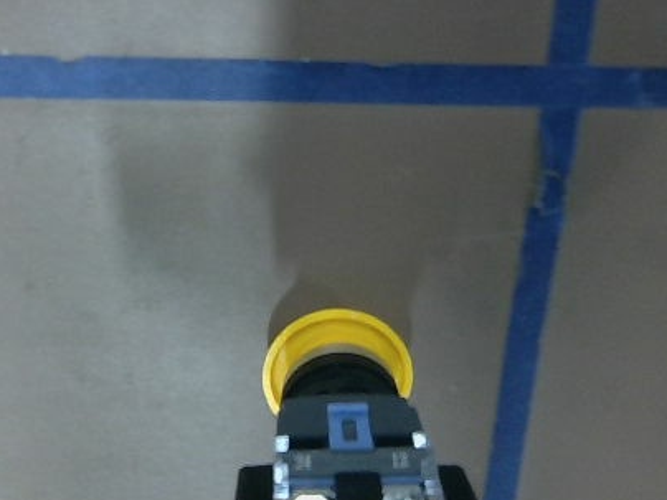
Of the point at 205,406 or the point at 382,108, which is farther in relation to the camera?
the point at 205,406

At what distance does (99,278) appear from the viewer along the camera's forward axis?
7.59 inches

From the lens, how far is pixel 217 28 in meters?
0.17

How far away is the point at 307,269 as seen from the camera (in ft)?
0.65

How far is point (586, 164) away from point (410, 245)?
48 mm

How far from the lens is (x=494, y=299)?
20.6cm

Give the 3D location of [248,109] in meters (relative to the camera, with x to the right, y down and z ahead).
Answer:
(-0.020, -0.033, 0.180)

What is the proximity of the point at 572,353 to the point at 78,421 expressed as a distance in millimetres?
137

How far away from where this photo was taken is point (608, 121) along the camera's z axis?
0.19m

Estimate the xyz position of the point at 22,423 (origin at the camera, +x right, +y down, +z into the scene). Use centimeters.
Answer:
(-8.5, 4.8, 20.6)

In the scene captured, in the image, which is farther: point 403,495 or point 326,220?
point 326,220

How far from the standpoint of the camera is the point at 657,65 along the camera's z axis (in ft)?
0.61

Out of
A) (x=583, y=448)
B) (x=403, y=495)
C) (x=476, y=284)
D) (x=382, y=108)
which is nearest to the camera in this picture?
(x=403, y=495)

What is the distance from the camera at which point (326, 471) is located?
135mm

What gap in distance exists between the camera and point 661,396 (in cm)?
22.3

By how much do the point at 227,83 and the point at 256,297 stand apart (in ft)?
0.18

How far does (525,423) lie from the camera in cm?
22.2

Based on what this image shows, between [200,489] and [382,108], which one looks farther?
[200,489]

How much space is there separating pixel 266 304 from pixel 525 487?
0.10 meters

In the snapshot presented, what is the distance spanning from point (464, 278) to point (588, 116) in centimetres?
5.0

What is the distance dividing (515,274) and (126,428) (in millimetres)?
114

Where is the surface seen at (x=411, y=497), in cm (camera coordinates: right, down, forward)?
(1.3, 4.2, 13.2)

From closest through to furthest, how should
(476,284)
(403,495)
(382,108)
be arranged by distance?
1. (403,495)
2. (382,108)
3. (476,284)
